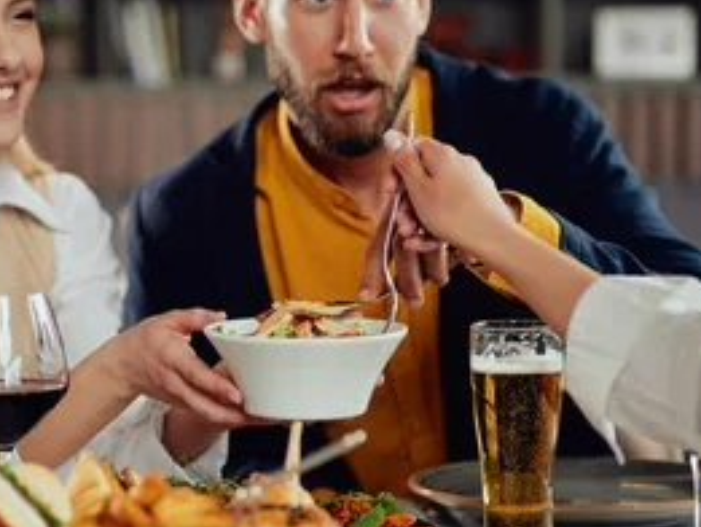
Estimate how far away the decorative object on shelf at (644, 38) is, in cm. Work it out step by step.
Endpoints: (590, 42), (698, 42)
Physical span ≈ 36.1 cm
Span in pixels = 698 − 590 = 108 px
Focal length ≈ 1760 px
Depth = focal length × physical span ÷ span in pixels = 1760 × 36.1 ÷ 108 = 588.3 cm
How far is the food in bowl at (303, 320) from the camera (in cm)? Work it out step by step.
Endpoints: (242, 333), (363, 333)
Physical span ≈ 10.5 cm
Span in pixels = 363 − 242 = 121 px
Depth = focal length × physical span ÷ span in pixels = 1760 × 10.5 ÷ 121 = 152.7 cm
